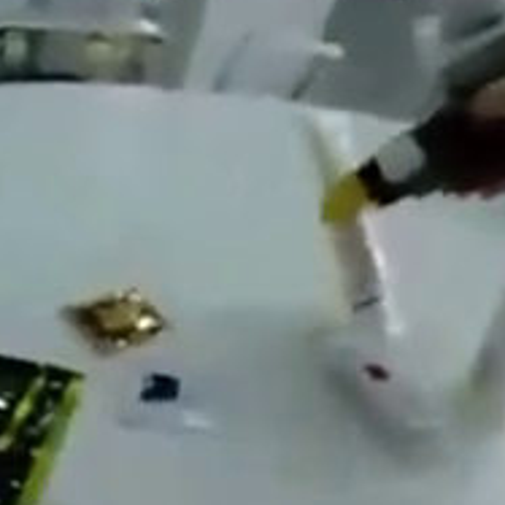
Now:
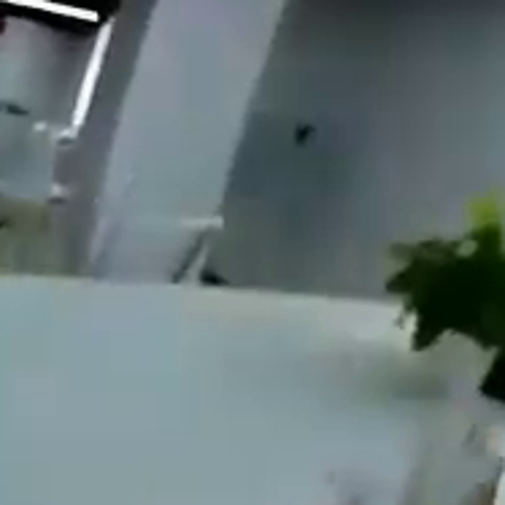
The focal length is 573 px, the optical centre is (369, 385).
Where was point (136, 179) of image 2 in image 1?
[236, 22]
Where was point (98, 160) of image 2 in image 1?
[196, 1]
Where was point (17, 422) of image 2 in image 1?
[179, 186]
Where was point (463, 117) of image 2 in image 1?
out of view
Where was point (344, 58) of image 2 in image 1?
out of view
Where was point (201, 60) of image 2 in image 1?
out of view
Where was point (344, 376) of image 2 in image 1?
hidden
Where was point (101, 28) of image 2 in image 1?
out of view
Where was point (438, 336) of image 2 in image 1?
out of view
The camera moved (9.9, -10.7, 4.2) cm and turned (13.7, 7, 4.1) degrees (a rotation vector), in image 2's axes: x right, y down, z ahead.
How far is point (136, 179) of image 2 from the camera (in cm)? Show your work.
Same point in image 1: (236, 22)
Lens distortion: too large to triangulate
Depth by eye: about 256.0 cm
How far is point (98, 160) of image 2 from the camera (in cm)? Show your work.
Same point in image 1: (196, 1)
Lens distortion: too large to triangulate
Depth by eye: about 243.4 cm
